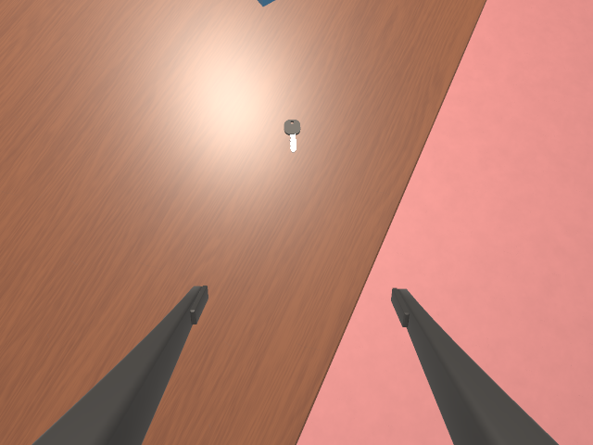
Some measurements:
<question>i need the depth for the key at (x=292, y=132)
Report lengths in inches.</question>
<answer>about 15.9 in</answer>
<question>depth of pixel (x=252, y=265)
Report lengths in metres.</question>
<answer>about 0.365 m</answer>
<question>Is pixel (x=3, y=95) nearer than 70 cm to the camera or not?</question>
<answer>yes</answer>
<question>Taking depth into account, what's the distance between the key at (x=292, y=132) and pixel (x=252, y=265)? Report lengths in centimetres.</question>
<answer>about 16.1 cm</answer>
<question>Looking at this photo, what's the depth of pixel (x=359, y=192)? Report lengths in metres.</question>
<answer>about 0.389 m</answer>
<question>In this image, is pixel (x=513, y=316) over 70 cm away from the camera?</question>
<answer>yes</answer>
